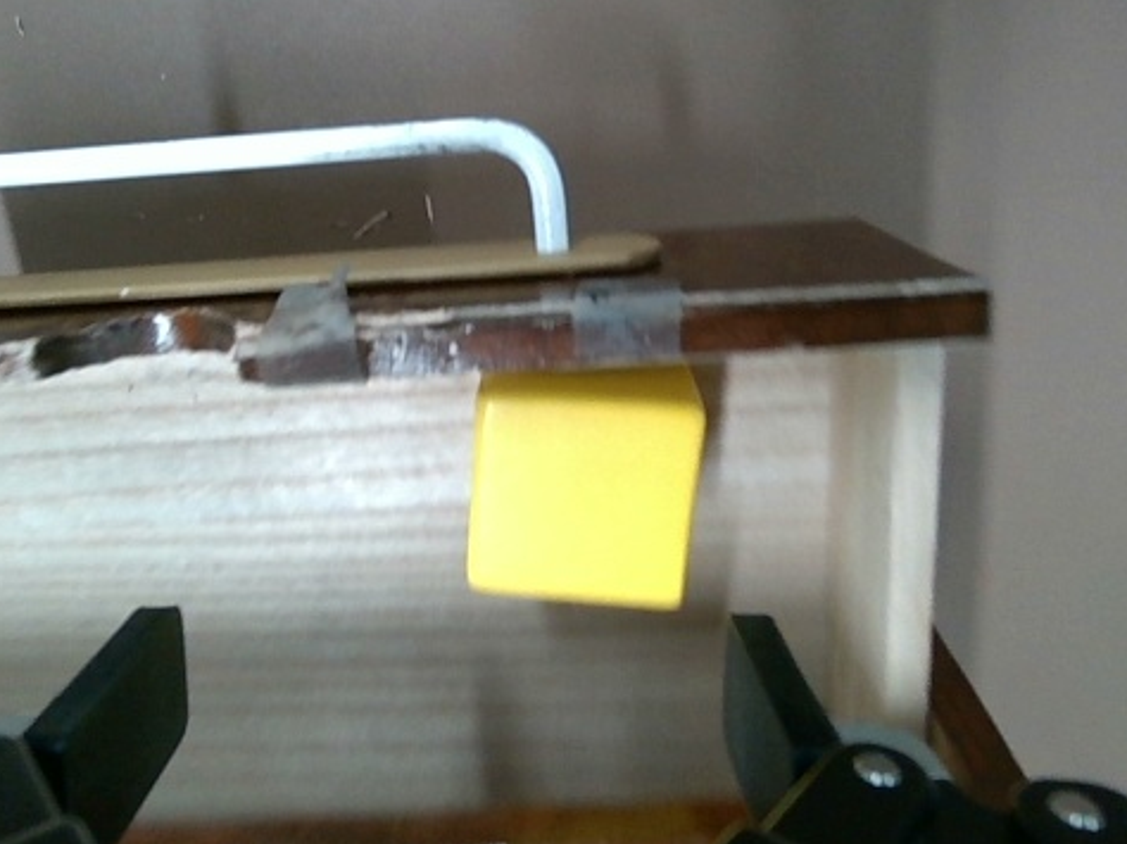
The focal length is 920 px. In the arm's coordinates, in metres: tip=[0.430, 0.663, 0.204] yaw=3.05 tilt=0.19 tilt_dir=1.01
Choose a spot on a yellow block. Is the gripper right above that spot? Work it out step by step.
Yellow block: at (583, 488)
Where the gripper would land: (488, 519)
Gap right in the image ~ 0.020 m
Gap up in the image ~ 0.008 m
Image right, in the arm's axes = (cos(yaw), sin(yaw)) = (cos(3.05), sin(3.05)) = (-0.996, 0.091)
Image up, in the arm's axes = (-sin(yaw), cos(yaw)) = (-0.091, -0.996)
Move = gap right * image right + gap up * image up = 0.020 * (-0.996, 0.091) + 0.008 * (-0.091, -0.996) = (-0.021, -0.006) m
New position = tip + move = (0.430, 0.663) + (-0.021, -0.006) = (0.409, 0.657) m
Length of the move = sqrt((-0.021)**2 + (-0.006)**2) = 0.022 m
Lined up (within 0.02 m)? 0.022 >= 0.02, so no
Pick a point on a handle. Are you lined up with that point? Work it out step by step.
Handle: at (212, 160)
Where the gripper would land: (488, 519)
Gap right in the image ~ -0.062 m
Gap up in the image ~ 0.077 m
Image right, in the arm's axes = (cos(yaw), sin(yaw)) = (cos(3.05), sin(3.05)) = (-0.996, 0.091)
Image up, in the arm's axes = (-sin(yaw), cos(yaw)) = (-0.091, -0.996)
Move = gap right * image right + gap up * image up = -0.062 * (-0.996, 0.091) + 0.077 * (-0.091, -0.996) = (0.055, -0.082) m
New position = tip + move = (0.430, 0.663) + (0.055, -0.082) = (0.485, 0.581) m
Length of the move = sqrt(0.055**2 + (-0.082)**2) = 0.099 m
Lined up (within 0.02 m)? 0.099 >= 0.02, so no
